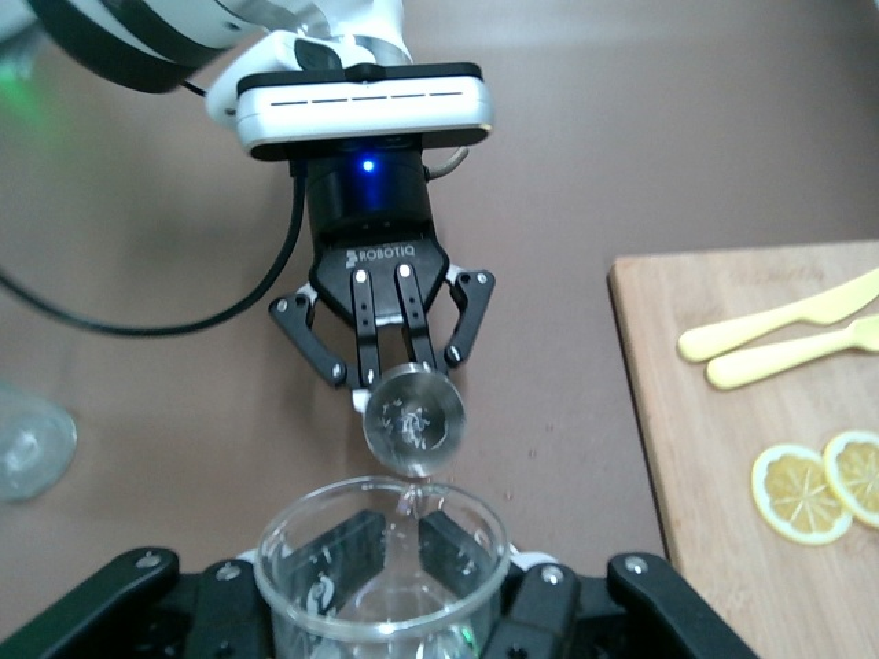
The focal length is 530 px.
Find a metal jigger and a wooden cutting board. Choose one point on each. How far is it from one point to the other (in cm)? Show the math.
Metal jigger: at (414, 415), depth ≈ 23.5 cm
Wooden cutting board: at (798, 600), depth ≈ 29.9 cm
Offset across the image ≈ 24.4 cm
Depth offset = 29.9 − 23.5 = 6.4 cm
Straight-line distance = √(offset across the image² + depth offset²) = √(24.4² + 6.4²) = 25.2 cm
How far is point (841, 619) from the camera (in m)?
0.29
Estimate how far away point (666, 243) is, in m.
0.44
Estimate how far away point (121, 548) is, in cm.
35.4
